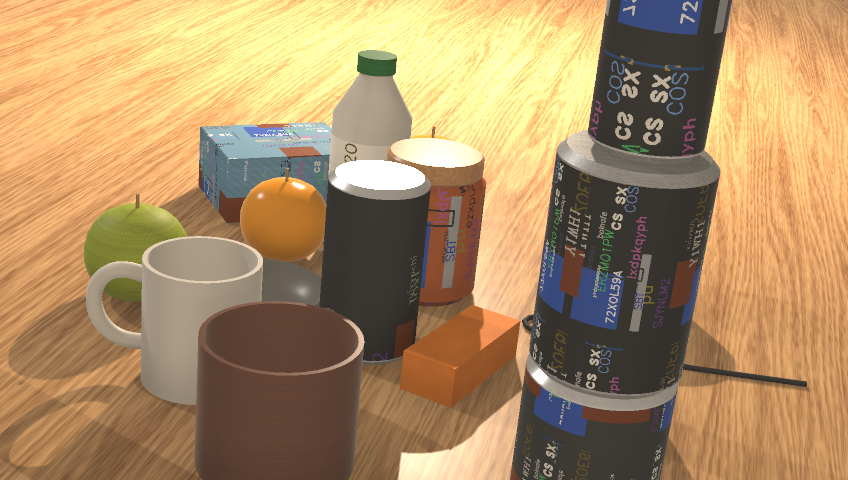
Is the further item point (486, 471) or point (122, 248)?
point (122, 248)

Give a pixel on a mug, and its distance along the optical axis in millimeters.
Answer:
(178, 304), 732 millimeters

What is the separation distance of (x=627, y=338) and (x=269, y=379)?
0.187 metres

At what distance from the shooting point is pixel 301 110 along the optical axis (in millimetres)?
1354

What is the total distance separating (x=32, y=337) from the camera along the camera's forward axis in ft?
2.678

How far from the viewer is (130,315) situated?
85.9 centimetres

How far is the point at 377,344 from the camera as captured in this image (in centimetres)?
81.6

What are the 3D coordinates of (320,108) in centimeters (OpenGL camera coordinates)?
(-11.2, 14.3, -136.8)

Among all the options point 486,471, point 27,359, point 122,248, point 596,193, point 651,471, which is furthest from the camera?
point 122,248

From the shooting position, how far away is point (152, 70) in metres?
1.447

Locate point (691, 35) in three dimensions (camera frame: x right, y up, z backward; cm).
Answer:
(11.2, 8.6, -52.8)

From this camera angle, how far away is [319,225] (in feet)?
3.109

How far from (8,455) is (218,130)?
44.8 centimetres

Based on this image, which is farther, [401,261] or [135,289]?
[135,289]

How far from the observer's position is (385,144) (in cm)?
95.8

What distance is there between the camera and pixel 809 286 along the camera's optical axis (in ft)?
3.359

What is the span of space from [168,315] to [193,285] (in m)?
0.026

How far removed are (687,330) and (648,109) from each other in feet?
0.361
